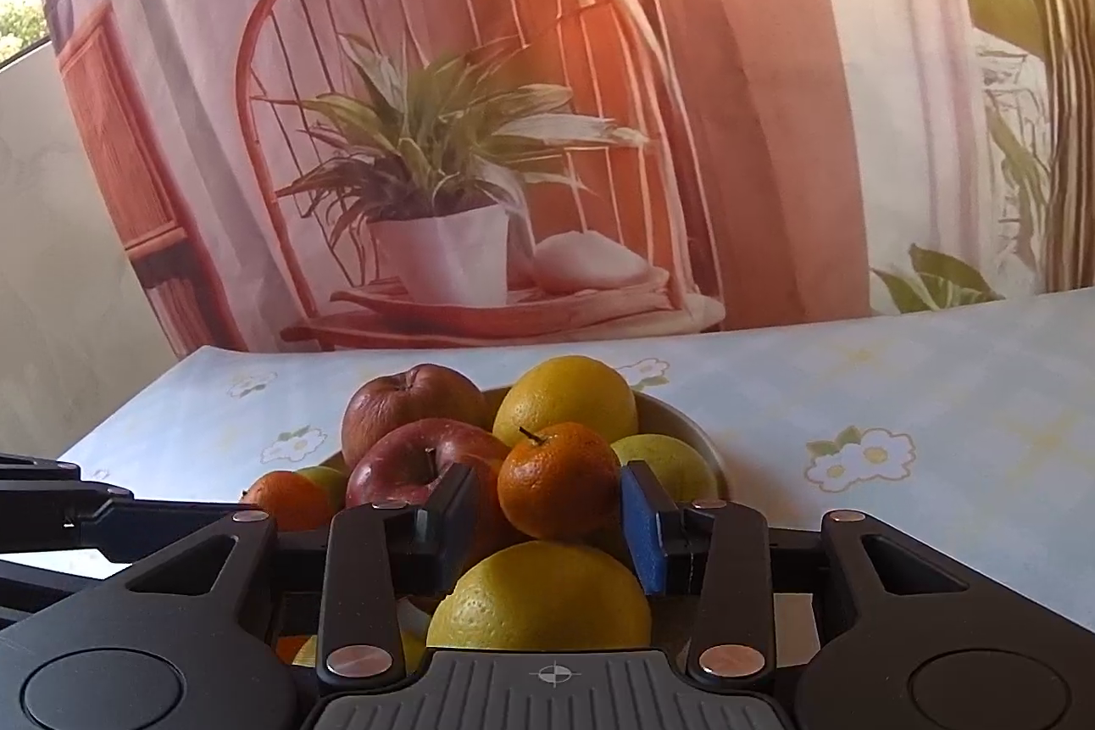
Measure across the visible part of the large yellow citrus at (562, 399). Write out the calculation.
Physical span ~ 5.0 cm
Edges: (501, 402), (633, 397)
Span in the image = sqrt((633 - 501)**2 + (402 - 397)**2) = 132 px
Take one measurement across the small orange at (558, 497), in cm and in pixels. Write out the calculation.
Physical span ~ 3.2 cm
Edges: (558, 423), (558, 538)
Span in the image = 538 - 423 = 115 px
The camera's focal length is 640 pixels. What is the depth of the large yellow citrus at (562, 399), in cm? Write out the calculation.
Distance = focal length * physical span / span in the image = 640 * 5.0 / 132 = 24.2 cm
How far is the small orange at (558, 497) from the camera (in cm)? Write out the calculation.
Distance = focal length * physical span / span in the image = 640 * 3.2 / 115 = 17.8 cm
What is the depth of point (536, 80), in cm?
41.5
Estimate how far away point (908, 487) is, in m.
0.20
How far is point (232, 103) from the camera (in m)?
0.53
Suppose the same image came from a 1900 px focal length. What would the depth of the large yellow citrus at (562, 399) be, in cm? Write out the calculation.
Distance = focal length * physical span / span in the image = 1900 * 5.0 / 132 = 72.0 cm
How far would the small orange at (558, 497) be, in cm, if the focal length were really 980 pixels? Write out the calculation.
Distance = focal length * physical span / span in the image = 980 * 3.2 / 115 = 27.3 cm
